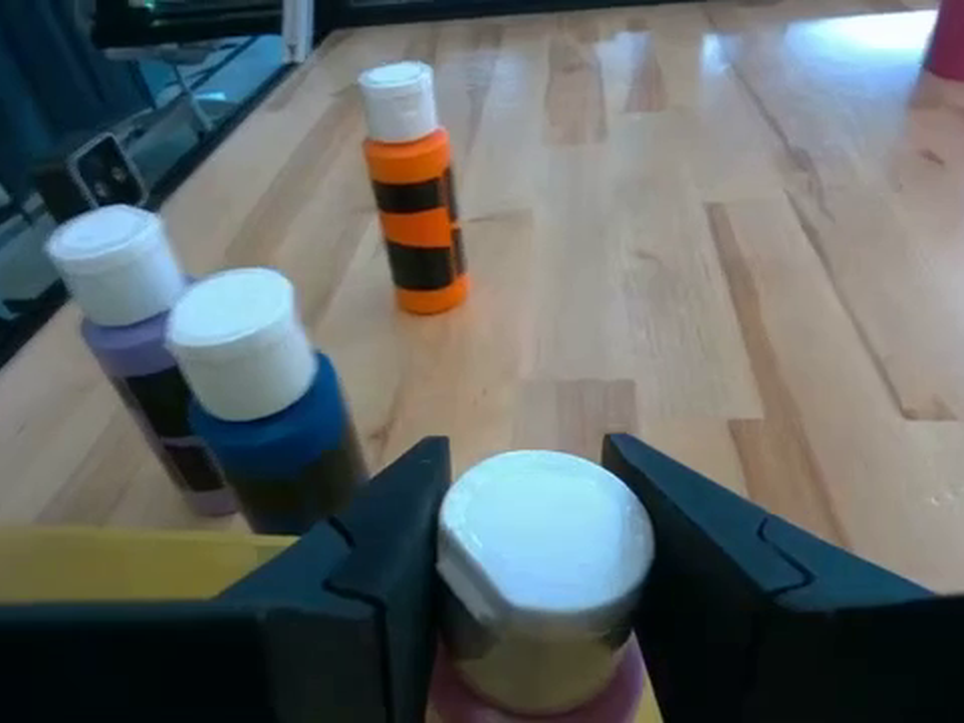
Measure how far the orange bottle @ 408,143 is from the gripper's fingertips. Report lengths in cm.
The orange bottle @ 408,143 is 17.1 cm away.
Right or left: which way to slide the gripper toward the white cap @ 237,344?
For the white cap @ 237,344, it's left.
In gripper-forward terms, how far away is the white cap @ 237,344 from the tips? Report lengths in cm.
Around 2.2 cm forward.
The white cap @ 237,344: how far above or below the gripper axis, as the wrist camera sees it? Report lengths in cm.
1.4 cm up relative to the gripper axis.
